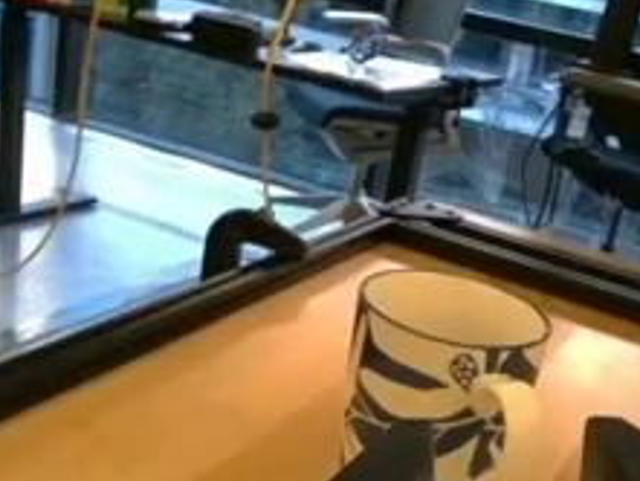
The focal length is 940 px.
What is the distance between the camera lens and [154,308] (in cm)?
56.8

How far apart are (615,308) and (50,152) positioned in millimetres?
2825

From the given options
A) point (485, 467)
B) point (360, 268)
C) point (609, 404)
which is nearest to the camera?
point (485, 467)

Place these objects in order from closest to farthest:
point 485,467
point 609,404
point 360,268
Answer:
point 485,467, point 609,404, point 360,268

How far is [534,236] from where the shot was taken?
87.6 cm

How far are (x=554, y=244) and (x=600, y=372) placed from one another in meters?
0.23

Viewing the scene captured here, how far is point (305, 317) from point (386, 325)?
26.7cm

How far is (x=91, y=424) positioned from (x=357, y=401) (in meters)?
0.15

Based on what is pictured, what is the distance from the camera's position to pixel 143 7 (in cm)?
225.3

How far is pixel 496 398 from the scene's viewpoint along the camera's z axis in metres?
0.37

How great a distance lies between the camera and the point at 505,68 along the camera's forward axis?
3.18 metres

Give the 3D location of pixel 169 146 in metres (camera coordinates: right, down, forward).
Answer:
(-0.562, -0.352, 3.652)

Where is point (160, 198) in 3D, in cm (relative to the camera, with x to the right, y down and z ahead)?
(-52.9, -13.7, 323.7)

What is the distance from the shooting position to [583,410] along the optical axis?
1.891ft

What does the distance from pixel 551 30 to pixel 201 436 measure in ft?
9.40

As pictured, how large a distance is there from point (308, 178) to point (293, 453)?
2726 mm

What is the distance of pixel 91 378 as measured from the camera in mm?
513

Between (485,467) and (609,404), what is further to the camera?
(609,404)

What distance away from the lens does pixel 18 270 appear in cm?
251.4

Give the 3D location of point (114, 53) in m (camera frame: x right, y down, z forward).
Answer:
(-0.754, -0.688, 3.604)

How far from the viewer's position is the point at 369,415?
394 millimetres
